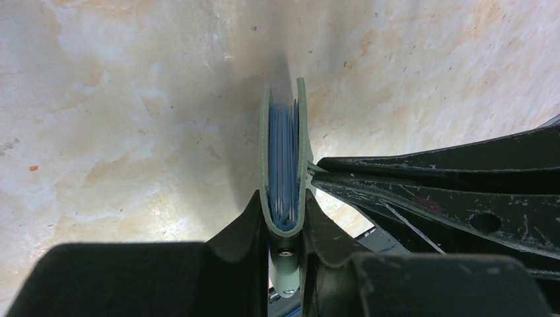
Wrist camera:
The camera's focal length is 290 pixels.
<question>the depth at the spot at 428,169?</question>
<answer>12.4 cm.</answer>
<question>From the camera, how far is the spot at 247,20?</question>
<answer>12.6 cm.</answer>
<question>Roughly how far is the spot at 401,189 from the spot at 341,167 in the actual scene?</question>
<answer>3.3 cm.</answer>
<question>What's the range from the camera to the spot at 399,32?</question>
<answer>18.0 cm.</answer>
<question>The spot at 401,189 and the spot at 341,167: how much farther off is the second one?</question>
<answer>2.2 cm.</answer>
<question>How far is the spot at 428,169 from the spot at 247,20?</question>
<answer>10.3 cm.</answer>
